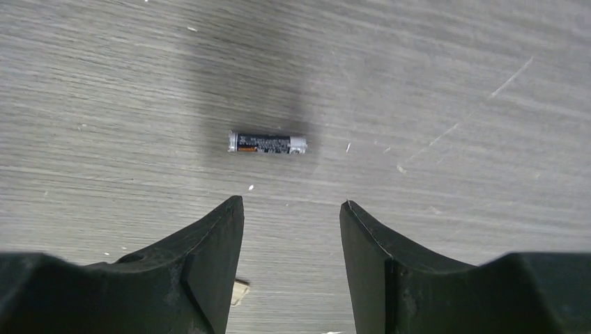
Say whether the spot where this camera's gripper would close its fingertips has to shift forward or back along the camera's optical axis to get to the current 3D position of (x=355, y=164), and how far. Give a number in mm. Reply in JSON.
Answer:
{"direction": "forward", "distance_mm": 38}

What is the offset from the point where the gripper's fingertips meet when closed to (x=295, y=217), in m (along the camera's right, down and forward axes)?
(0.002, 0.016, 0.051)

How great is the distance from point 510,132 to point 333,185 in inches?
4.74

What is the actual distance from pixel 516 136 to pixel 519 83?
36mm

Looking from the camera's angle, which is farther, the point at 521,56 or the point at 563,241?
the point at 563,241

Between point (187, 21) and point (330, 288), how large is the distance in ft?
0.677

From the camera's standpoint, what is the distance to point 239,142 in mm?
162

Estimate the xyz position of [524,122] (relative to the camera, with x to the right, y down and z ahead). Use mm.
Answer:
(146, -30, 192)

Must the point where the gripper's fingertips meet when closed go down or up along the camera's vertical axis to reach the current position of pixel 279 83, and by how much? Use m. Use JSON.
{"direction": "up", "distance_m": 0.061}

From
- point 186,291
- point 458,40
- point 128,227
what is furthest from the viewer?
point 128,227

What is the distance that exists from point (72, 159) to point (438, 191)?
8.86 inches

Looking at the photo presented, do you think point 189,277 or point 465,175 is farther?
point 465,175

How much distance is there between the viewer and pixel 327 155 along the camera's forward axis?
18.2 centimetres

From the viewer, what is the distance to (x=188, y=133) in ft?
0.536

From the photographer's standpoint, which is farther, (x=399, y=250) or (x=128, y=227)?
(x=128, y=227)

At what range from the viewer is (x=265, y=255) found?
8.34 inches

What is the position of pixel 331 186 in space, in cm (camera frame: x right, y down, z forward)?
(2.2, 1.2, 19.3)

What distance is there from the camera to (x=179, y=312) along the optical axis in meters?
0.067

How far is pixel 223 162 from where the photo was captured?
0.174m

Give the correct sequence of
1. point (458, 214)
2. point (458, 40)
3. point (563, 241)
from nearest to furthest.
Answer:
point (458, 40) → point (458, 214) → point (563, 241)

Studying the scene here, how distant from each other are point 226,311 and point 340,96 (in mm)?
119

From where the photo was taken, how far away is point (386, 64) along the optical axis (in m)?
0.161

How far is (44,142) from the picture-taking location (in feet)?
0.507

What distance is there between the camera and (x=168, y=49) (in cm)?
14.3

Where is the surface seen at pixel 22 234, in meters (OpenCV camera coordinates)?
(-0.163, 0.040, 0.177)

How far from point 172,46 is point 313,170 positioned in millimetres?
101

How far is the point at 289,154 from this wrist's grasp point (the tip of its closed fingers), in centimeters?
3.8
